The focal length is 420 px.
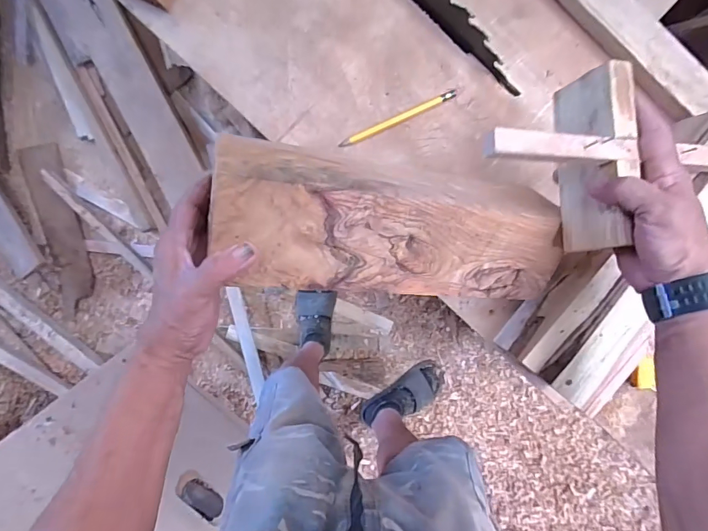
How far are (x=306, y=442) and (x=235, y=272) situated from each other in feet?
1.026

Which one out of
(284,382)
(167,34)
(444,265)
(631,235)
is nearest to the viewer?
(631,235)

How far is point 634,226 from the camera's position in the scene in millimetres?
345

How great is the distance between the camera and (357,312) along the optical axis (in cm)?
118.4

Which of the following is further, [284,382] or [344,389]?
[344,389]

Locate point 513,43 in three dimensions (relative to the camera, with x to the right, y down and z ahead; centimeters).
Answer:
(20.3, -28.2, 53.4)

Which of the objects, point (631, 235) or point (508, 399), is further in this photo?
point (508, 399)

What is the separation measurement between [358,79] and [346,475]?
0.508m

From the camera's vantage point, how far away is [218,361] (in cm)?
124.5

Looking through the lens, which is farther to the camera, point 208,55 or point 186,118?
point 186,118

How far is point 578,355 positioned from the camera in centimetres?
46.7

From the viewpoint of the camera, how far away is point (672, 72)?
0.499m

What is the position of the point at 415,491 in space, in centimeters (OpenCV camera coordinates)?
(8.4, 31.1, 57.8)

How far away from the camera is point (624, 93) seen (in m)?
0.360

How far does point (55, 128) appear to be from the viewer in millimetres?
1198

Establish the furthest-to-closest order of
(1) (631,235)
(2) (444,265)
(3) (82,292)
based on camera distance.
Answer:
1. (3) (82,292)
2. (2) (444,265)
3. (1) (631,235)

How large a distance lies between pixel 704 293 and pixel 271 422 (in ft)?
1.706

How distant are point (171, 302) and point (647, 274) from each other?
0.391 meters

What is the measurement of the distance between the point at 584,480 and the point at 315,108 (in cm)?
127.6

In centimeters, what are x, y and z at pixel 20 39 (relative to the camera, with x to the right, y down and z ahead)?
(-89.9, -60.9, 113.5)

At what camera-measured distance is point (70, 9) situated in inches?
42.78

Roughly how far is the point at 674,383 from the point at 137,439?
1.362 ft

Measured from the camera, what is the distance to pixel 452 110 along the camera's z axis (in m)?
0.543
